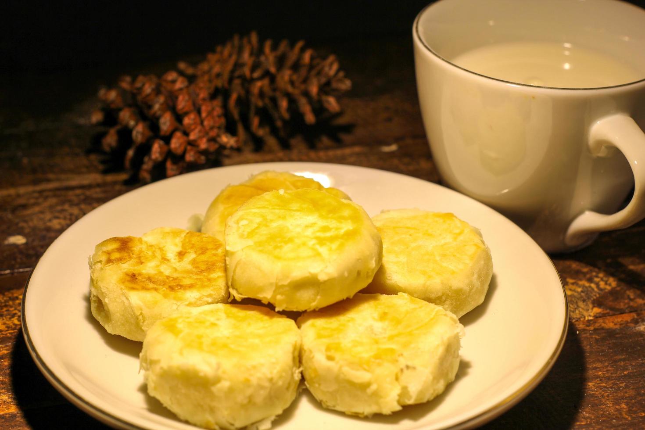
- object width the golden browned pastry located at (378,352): 5.1 centimetres
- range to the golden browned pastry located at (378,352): 33.3 centimetres
